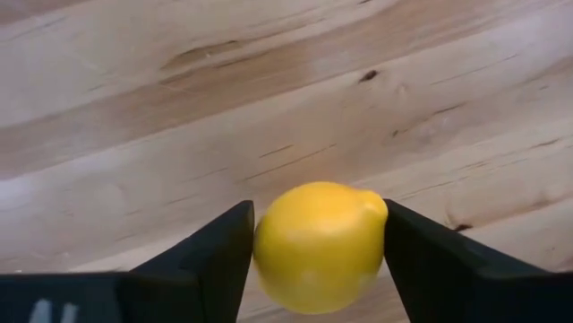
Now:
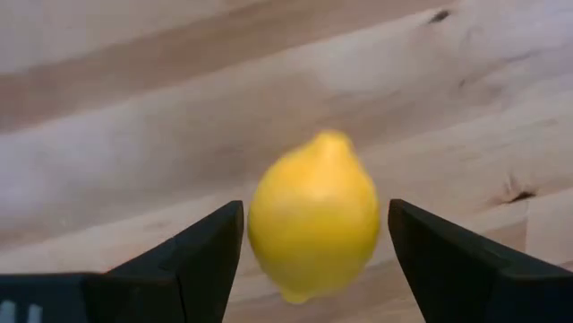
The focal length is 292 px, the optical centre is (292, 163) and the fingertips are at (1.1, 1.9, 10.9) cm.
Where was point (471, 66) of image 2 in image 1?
[401, 119]
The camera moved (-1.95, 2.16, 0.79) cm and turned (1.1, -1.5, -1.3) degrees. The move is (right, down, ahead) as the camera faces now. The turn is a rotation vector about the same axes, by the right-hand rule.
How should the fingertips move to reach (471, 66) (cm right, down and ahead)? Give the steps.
In image 1: (401, 119)
Lens distortion: small
Without the rotation = (401, 119) rotated by (-1.1, 1.5, 1.3) degrees = (410, 127)
Shift in x = 410 - 471 = -61 px
Pixels from centre = 410 - 292 = 118 px
Depth = (focal length * move right - pixels from centre * move ahead) / shift = (292 * (-1.95) - 118 * 0.79) / (-61) = (-569.4 - 93.22) / (-61) = -662.62 / (-61) = 10.9 cm
Right of the camera = (x - centre x) * depth / focal length = (471 - 292) * 10.9 / 292 = 6.7 cm
Down from the camera = (y - centre y) * depth / focal length = (66 - 163) * 10.9 / 292 = -3.6 cm
From the fingertips = (right, down, depth) - fingertips = (6.7, -3.6, 10.9) - (1.1, 1.9, 10.9) = (5.6, -5.5, 0.0) cm
Between the fingers? no
